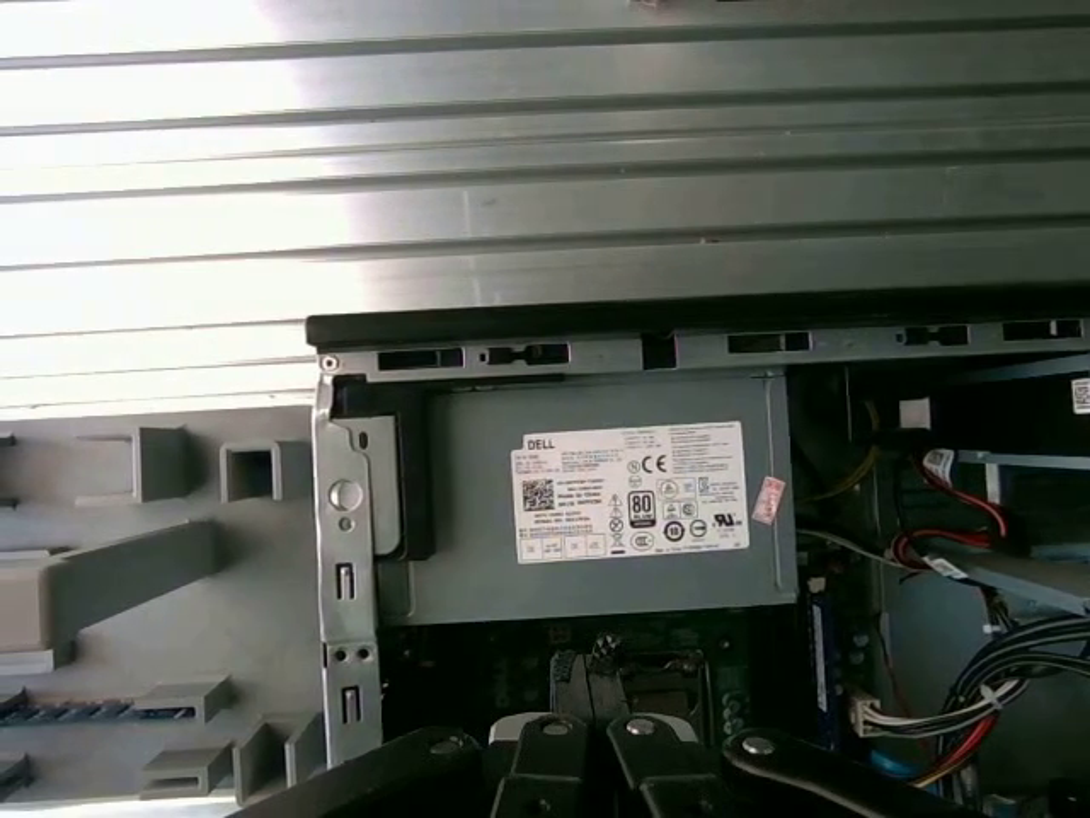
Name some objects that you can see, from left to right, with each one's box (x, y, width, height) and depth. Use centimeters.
gray plastic panel: [0, 407, 322, 397]; 37.0 cm
gray plastic panel: [380, 372, 417, 252]; 22.2 cm
gray power supply unit: [380, 372, 415, 252]; 22.3 cm
black cable bundle: [918, 615, 172, 169]; 30.9 cm

